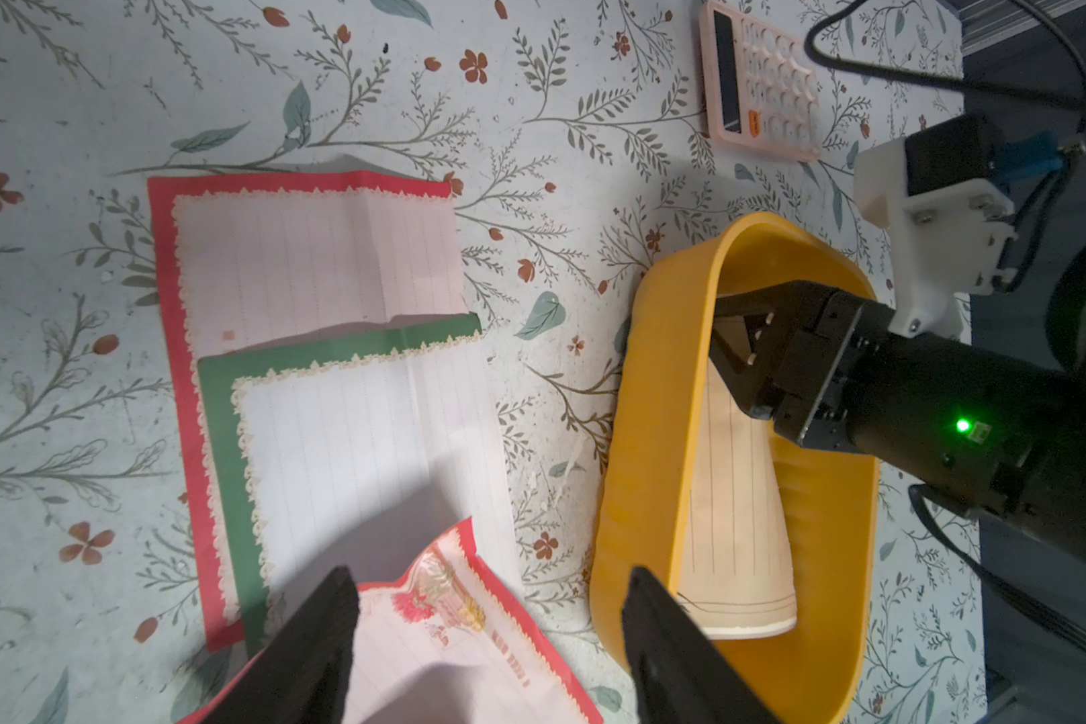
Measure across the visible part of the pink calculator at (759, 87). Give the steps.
True span ≈ 8.8 cm
Endpoints: (759, 20), (759, 152)
Span in pixels = 152 - 20 = 132 px
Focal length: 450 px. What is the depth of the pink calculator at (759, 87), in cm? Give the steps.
Depth = focal length × true span / span in pixels = 450 × 8.8 / 132 = 30.0 cm
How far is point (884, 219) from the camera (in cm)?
20.4
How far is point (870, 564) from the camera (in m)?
0.255
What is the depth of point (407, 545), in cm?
19.8
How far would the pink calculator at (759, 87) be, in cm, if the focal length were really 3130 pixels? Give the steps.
Depth = focal length × true span / span in pixels = 3130 × 8.8 / 132 = 208.7 cm
